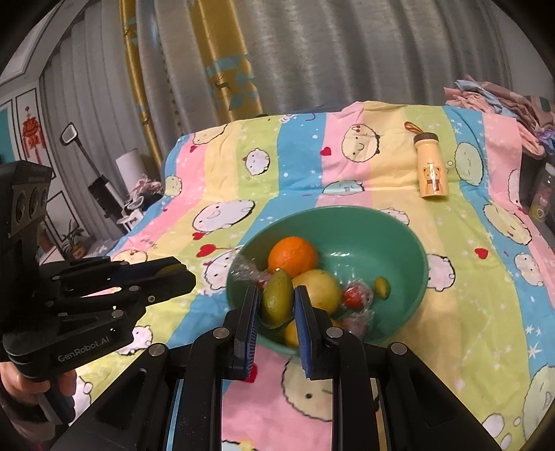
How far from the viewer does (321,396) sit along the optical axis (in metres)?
0.15

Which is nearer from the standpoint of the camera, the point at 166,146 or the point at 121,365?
the point at 121,365

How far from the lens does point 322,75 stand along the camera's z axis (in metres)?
0.71

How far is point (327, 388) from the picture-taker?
0.525 ft

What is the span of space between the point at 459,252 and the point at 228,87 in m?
1.04

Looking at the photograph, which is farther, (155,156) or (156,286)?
(155,156)

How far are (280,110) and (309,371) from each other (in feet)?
3.25

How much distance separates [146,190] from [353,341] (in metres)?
0.94

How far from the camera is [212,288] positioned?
0.32 meters

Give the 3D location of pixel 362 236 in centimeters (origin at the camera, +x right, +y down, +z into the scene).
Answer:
(11.5, -0.1, 26.8)

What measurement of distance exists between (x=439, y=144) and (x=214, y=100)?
3.295 ft

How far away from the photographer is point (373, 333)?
191mm

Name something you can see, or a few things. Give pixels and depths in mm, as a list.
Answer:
- orange [293,256]: 256 mm
- striped cartoon-print sheet [347,152]: 447 mm
- bowl [415,258]: 184 mm
- pale yellow pear-like fruit [321,290]: 207 mm

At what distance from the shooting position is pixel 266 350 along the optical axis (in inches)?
8.33

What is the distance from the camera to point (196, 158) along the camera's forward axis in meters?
0.63

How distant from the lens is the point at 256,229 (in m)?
0.43

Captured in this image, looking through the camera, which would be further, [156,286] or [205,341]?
[156,286]

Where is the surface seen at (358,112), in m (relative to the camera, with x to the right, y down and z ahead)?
(0.191, -0.288, 0.408)
